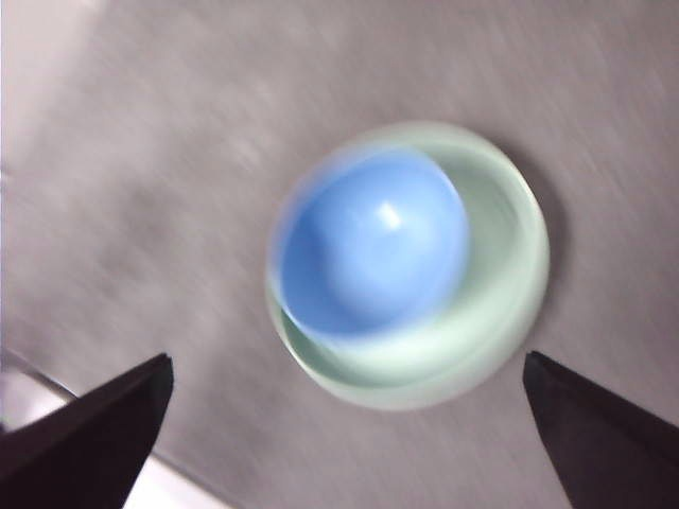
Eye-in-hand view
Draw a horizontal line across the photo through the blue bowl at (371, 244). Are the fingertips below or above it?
below
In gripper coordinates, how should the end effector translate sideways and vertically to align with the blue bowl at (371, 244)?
0.017 meters right, 0.051 meters down
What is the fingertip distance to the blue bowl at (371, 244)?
0.236 meters
